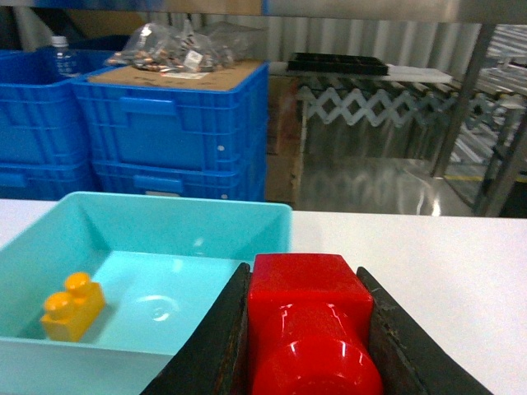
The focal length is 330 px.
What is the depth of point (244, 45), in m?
0.856
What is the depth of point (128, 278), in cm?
46.0
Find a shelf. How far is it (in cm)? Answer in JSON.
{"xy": [464, 99], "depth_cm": 117.8}
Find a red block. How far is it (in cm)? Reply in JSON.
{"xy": [310, 321], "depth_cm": 7.6}
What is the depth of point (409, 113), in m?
1.465
